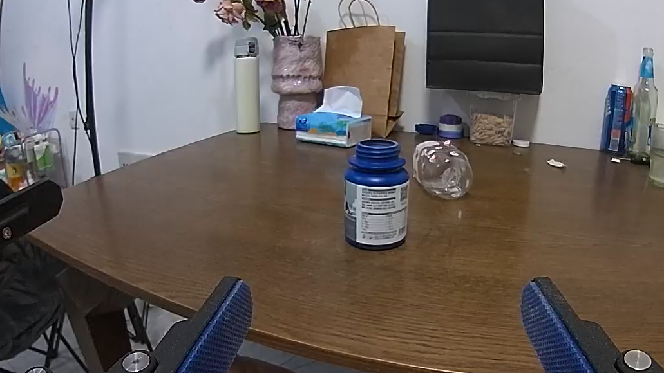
Guess how far the open blue bottle near (377, 195) is from the lens. approx. 36.3 centimeters
Guess how far the brown table near (521, 249) is from the lens. approx. 38.4 centimeters
Tell me the distance between the open blue bottle near (377, 195) and the brown table near (521, 249). approx. 16.0 centimeters
